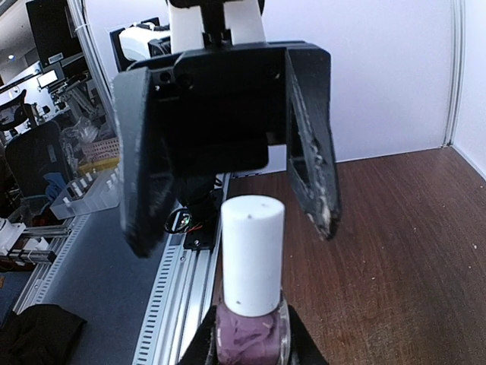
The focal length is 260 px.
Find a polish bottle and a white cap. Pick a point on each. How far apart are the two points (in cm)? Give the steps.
Polish bottle: pixel (252, 312), depth ≈ 6.0 cm
White cap: pixel (254, 218), depth ≈ 5.4 cm
Difference across the image ≈ 2.6 cm
Depth difference = 6.0 - 5.4 = 0.6 cm
Straight-line distance = √(difference across the image² + depth difference²) = √(2.6² + 0.6²) = 2.7 cm
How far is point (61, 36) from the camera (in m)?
0.565
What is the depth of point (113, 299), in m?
0.451
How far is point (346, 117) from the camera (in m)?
0.656
